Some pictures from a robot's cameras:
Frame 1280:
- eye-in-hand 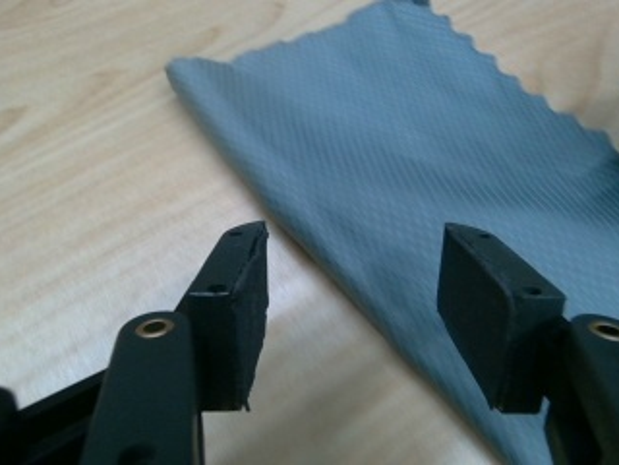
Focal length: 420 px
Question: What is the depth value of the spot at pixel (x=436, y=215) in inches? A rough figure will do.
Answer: 5

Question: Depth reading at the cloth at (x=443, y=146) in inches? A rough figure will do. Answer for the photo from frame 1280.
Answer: 6

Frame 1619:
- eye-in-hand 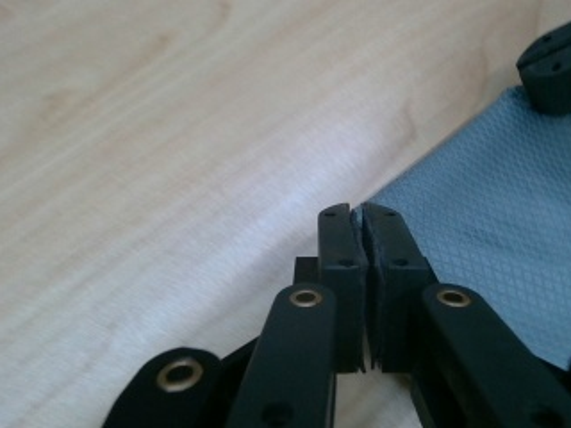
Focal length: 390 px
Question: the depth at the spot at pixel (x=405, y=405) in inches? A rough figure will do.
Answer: 4

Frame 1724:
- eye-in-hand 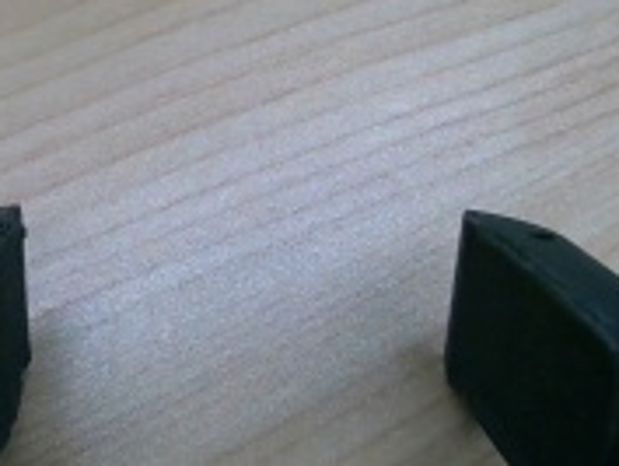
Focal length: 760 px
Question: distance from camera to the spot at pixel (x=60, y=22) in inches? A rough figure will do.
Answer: 5

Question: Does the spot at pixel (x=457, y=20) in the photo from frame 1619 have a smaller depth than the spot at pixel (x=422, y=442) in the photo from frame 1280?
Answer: No.

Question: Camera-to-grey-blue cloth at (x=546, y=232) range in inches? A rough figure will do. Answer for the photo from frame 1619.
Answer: 4

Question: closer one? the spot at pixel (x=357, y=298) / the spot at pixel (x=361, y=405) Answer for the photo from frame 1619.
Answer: spot at pixel (x=357, y=298)

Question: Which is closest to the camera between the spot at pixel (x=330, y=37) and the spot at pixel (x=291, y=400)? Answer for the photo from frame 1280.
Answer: spot at pixel (x=291, y=400)

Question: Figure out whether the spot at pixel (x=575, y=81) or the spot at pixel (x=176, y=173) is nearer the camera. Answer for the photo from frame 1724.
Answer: spot at pixel (x=176, y=173)

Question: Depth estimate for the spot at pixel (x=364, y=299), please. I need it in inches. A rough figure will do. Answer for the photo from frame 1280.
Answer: 5

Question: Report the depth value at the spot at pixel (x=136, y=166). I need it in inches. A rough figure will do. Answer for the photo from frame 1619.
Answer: 6

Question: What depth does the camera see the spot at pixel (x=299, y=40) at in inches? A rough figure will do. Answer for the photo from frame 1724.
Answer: 5

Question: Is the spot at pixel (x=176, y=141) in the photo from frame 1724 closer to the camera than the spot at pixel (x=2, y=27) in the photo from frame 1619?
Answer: Yes.

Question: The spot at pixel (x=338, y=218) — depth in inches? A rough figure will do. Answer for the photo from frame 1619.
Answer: 4

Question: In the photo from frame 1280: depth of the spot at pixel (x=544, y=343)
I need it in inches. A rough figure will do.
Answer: 3

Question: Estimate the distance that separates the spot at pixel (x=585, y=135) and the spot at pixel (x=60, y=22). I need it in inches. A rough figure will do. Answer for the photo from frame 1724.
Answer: 4

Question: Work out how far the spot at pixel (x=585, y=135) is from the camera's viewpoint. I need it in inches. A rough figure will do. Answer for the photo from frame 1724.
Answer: 5

